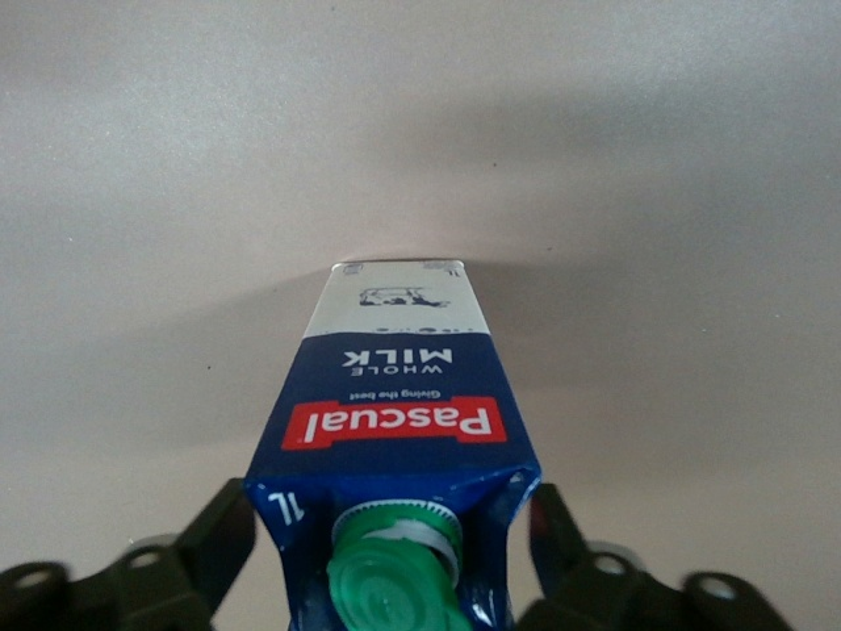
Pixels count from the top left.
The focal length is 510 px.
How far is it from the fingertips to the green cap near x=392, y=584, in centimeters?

5.6 centimeters.

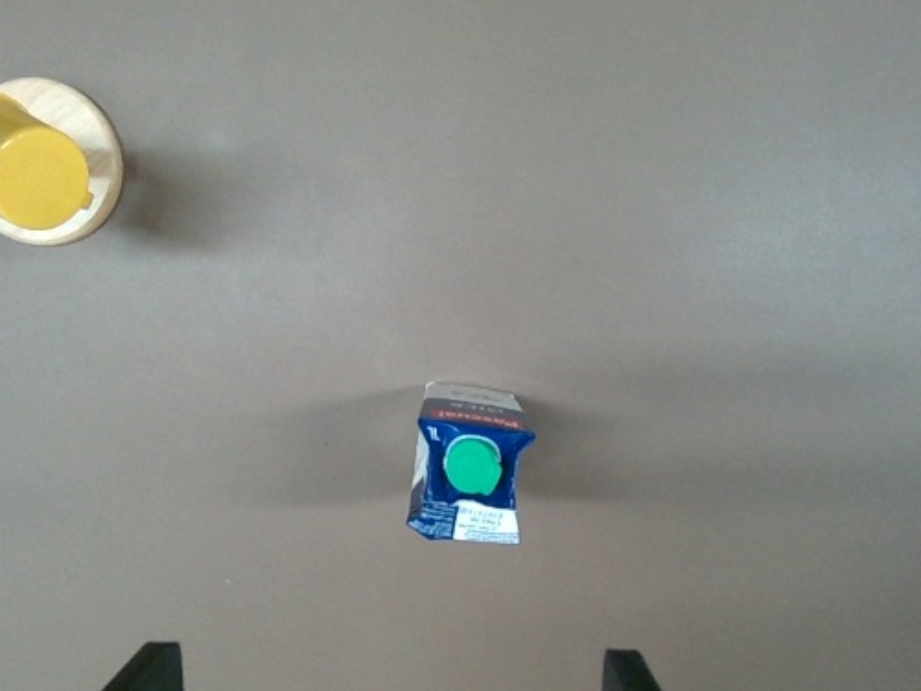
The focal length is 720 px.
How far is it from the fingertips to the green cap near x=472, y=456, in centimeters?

25.5 centimeters.

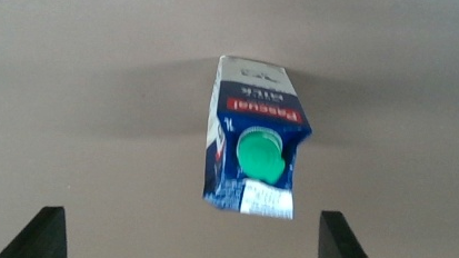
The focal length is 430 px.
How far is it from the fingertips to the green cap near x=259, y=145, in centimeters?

14.4 centimeters.

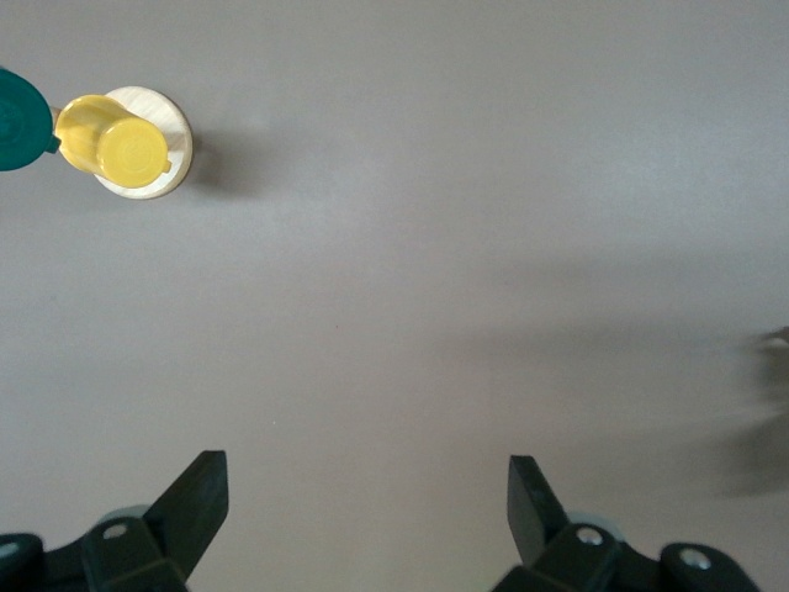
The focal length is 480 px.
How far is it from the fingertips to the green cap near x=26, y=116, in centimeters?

34.1 centimeters.

